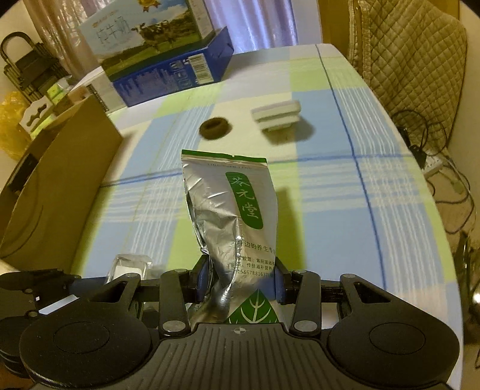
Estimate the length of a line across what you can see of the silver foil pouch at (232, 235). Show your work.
True size ≈ 4.8 cm
Endpoints: (197, 238), (276, 233)
Size in pixels = √((276 - 197)² + (238 - 233)²) = 79 px
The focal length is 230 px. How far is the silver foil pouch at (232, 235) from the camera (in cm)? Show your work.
Distance from the camera = focal length · true size / size in pixels = 230 · 4.8 / 79 = 14.0 cm
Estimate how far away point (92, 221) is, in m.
0.32
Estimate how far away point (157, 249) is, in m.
0.25
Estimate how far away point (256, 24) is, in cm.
102.6
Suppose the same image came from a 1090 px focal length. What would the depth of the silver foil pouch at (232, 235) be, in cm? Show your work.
Distance from the camera = focal length · true size / size in pixels = 1090 · 4.8 / 79 = 66.2 cm
